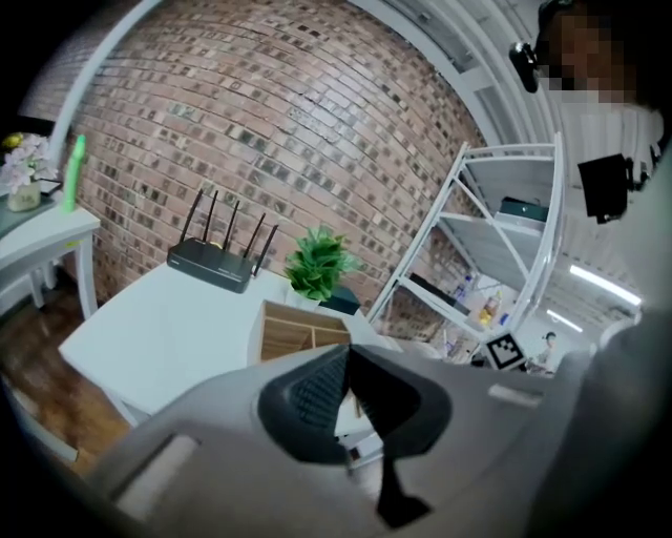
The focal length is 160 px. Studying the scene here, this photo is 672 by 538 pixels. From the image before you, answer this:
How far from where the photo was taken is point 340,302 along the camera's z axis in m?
0.648

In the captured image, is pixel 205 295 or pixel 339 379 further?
pixel 205 295

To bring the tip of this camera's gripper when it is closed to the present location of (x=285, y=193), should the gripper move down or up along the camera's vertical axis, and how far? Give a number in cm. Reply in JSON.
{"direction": "up", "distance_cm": 34.7}

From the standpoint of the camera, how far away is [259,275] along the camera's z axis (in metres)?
0.573

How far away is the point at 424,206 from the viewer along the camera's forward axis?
0.795 metres

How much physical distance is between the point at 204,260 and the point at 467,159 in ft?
4.543

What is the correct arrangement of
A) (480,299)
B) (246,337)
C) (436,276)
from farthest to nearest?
(480,299) > (436,276) > (246,337)

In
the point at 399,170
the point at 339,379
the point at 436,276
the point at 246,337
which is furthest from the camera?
the point at 436,276

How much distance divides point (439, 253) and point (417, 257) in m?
0.205

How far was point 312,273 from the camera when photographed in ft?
1.358

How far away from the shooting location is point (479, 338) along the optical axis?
1.340 feet

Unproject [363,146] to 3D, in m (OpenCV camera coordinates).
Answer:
(0.104, -0.536, 0.593)

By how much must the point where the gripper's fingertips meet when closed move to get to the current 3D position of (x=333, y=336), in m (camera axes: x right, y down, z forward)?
(-0.022, 0.092, 0.210)

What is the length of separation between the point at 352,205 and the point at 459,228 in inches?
24.49

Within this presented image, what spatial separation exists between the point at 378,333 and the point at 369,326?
406 millimetres

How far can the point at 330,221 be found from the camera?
0.670 meters

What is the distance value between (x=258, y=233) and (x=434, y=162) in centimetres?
98.0

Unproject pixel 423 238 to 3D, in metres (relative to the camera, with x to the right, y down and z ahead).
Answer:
(0.448, -0.162, 0.784)

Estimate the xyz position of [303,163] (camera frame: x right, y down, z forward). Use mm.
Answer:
(-143, -416, 553)

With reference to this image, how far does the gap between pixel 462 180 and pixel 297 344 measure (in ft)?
4.158

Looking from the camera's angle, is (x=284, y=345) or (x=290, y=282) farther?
(x=290, y=282)

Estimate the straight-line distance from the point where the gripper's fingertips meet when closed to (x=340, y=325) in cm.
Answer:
27.0

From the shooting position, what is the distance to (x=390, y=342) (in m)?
0.939

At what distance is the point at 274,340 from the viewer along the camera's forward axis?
0.265 metres

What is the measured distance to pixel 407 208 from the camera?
767 mm

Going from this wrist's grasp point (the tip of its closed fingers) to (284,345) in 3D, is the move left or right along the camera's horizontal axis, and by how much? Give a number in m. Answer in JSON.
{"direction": "left", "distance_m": 0.115}
